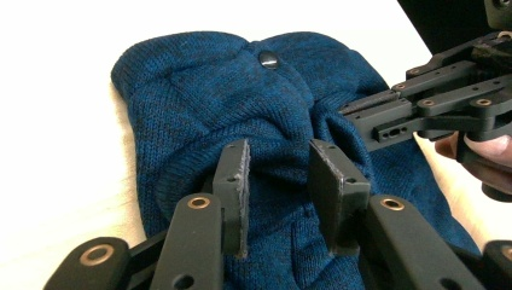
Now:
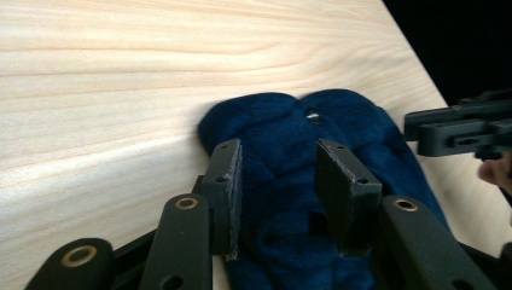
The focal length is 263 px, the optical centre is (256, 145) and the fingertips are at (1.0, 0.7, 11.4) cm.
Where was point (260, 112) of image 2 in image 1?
[190, 52]
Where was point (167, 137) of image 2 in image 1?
[68, 84]
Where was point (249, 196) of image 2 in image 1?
[170, 155]
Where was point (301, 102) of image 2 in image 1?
[253, 43]
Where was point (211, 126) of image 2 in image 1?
[124, 70]
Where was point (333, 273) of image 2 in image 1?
[292, 240]
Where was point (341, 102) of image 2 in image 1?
[305, 45]
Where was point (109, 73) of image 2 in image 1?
out of view
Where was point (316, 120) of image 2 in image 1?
[272, 65]
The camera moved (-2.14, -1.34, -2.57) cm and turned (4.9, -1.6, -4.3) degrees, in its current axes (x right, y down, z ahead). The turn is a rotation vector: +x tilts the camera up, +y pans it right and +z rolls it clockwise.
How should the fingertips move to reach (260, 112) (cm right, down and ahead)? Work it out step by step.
Match in image 1: (190, 52)
Lens distortion: small
With the camera's turn undone = (190, 52) rotated by (-4.9, 1.6, 4.3) degrees = (205, 73)
Shift in x = 205 − 260 = -55 px
Pixels from centre = 205 − 256 = -51 px
Depth = (focal length × move right − pixels from centre × move ahead) ÷ shift = (263 × (-2.14) − (-51) × (-2.57)) ÷ (-55) = (-562.82 − 131.07) ÷ (-55) = -693.89 ÷ (-55) = 12.6 cm
Right of the camera = (x − centre x) × depth ÷ focal length = (260 − 256) × 12.6 ÷ 263 = 0.2 cm
Down from the camera = (y − centre y) × depth ÷ focal length = (112 − 145) × 12.6 ÷ 263 = -1.6 cm
Offset = (right, down, depth) − fingertips = (0.2, -1.6, 12.6) − (1.0, 0.7, 11.4) = (-0.8, -2.3, 1.2) cm
Would closing now pinch that exact spot? no
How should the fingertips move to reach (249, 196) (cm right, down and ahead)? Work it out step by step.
Match in image 1: (170, 155)
Lens distortion: small
With the camera's turn undone = (170, 155) rotated by (-4.9, 1.6, 4.3) degrees = (176, 171)
Shift in x = 176 − 249 = -73 px
Pixels from centre = 176 − 256 = -80 px
Depth = (focal length × move right − pixels from centre × move ahead) ÷ shift = (263 × (-2.14) − (-80) × (-2.57)) ÷ (-73) = (-562.82 − 205.6) ÷ (-73) = -768.42 ÷ (-73) = 10.5 cm
Right of the camera = (x − centre x) × depth ÷ focal length = (249 − 256) × 10.5 ÷ 263 = -0.3 cm
Down from the camera = (y − centre y) × depth ÷ focal length = (196 − 145) × 10.5 ÷ 263 = 2.0 cm
Offset = (right, down, depth) − fingertips = (-0.3, 2.0, 10.5) − (1.0, 0.7, 11.4) = (-1.3, 1.3, -0.9) cm
Would closing now pinch that exact spot? yes
